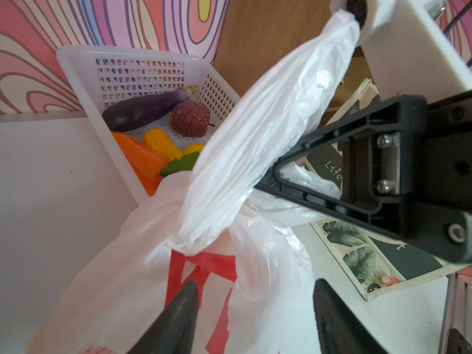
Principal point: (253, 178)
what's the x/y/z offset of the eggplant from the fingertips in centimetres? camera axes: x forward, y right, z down (26.8, -22.0, -15.8)
